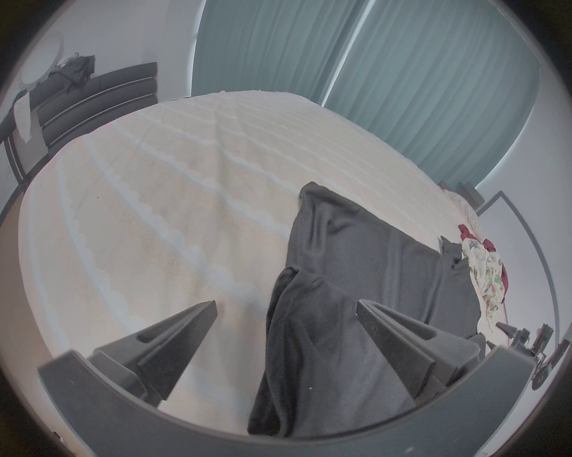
Going straight from the surface at (295,369) to the surface at (287,295) covers 5.7 centimetres.
Looking through the camera, the surface at (416,223) is about 31.1 centimetres away.
The surface at (295,369) has a depth from the camera of 8.6 centimetres.
